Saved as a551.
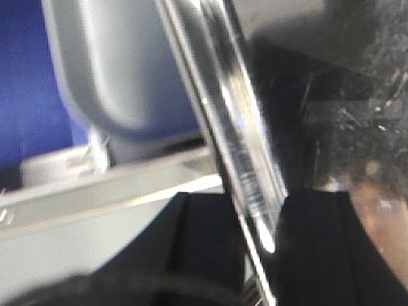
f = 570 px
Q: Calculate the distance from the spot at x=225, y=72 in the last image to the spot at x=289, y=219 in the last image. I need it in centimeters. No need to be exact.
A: 8 cm
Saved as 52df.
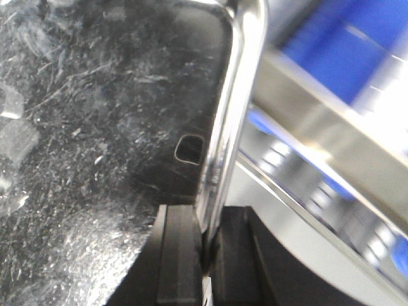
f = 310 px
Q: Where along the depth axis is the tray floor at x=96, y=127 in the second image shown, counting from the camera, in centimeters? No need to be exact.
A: 13 cm
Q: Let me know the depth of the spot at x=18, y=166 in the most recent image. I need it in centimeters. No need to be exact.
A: 15 cm
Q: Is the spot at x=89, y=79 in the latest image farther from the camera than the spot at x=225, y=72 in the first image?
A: no
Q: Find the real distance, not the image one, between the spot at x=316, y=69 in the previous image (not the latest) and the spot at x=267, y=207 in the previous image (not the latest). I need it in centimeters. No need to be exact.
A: 4 cm
